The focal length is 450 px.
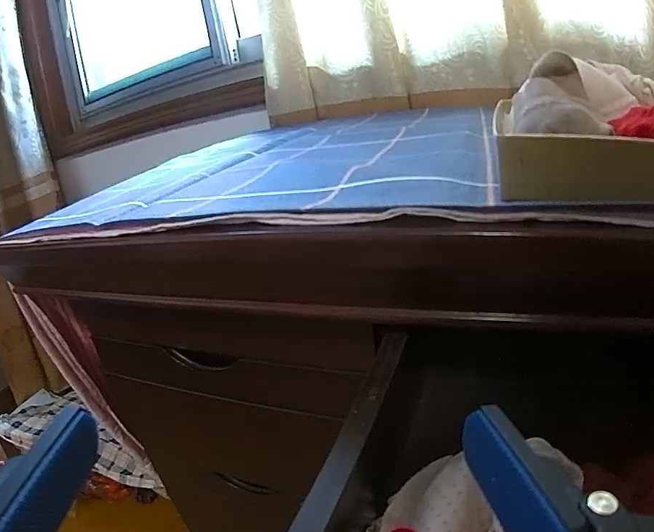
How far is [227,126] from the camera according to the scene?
898mm

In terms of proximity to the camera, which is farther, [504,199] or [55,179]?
[55,179]

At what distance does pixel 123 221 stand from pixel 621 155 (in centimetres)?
29.1

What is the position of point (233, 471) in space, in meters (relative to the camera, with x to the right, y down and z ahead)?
(-0.094, 0.214, 0.419)

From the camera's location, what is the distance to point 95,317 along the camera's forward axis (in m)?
0.386

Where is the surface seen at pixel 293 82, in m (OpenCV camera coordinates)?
(-0.056, -0.344, 0.779)

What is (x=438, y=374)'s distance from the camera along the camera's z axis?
12.86 inches

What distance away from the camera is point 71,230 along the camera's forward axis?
296mm

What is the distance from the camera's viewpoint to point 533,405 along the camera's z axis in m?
0.273

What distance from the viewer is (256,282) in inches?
9.64

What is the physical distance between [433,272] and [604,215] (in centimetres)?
8.6

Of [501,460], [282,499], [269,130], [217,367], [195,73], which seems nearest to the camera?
[501,460]

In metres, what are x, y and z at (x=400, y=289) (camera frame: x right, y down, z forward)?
(0.036, 0.011, 0.217)

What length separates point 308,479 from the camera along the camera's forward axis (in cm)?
37.5

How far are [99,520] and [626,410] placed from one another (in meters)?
1.057

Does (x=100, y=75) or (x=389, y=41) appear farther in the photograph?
(x=100, y=75)

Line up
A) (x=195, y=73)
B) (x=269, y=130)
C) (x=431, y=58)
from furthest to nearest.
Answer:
(x=195, y=73), (x=269, y=130), (x=431, y=58)

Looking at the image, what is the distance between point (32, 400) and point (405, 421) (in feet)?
4.300

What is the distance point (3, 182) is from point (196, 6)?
0.767m

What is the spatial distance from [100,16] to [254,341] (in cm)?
119.7

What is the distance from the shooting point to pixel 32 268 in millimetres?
328

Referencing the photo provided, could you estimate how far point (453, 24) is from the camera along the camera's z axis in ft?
2.071

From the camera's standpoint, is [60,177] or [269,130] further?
[60,177]
